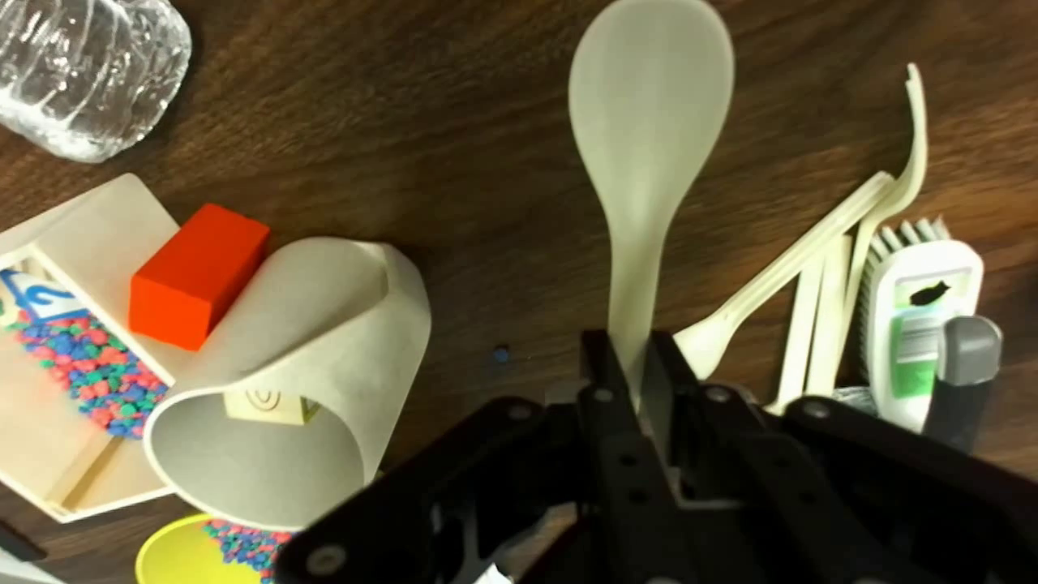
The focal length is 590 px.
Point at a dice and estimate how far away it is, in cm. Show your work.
Location: (267, 407)
Opposite edges: (224, 403), (315, 410)
Apparent size = √((315 − 224)² + (410 − 403)²) = 91 px
Real size ≈ 3.9 cm
Distance = focal length × real size ÷ apparent size = 590 × 3.9 ÷ 91 = 25.3 cm
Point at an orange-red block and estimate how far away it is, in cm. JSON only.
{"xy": [182, 284], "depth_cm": 22.6}
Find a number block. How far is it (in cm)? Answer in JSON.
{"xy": [49, 296], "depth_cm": 25.6}
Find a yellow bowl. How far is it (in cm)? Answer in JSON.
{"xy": [179, 560], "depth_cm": 34.8}
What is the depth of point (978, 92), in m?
0.223
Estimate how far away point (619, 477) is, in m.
0.094
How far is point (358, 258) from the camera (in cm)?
25.6
